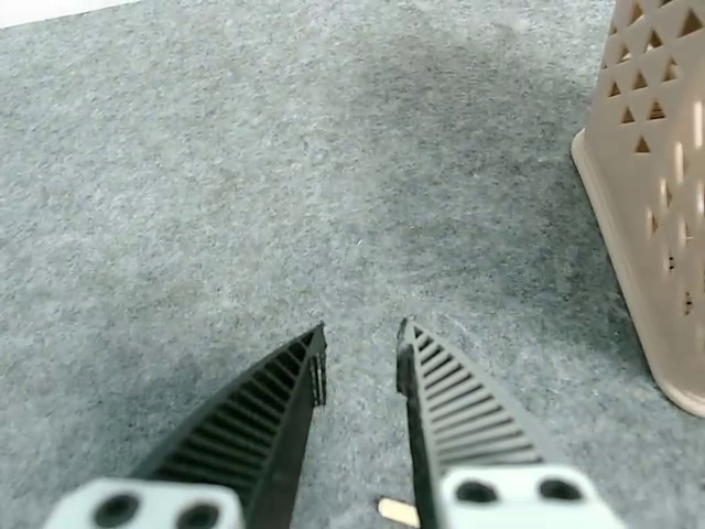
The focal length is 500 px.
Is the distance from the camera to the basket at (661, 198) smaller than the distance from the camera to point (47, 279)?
Yes.
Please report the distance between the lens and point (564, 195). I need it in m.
Looks like 0.222 meters.
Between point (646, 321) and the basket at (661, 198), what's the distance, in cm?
Around 4.4 centimeters, point to point.
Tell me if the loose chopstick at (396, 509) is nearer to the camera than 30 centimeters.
Yes.
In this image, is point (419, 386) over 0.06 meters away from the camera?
Yes.
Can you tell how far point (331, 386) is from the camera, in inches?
I'd estimate 7.6 inches.
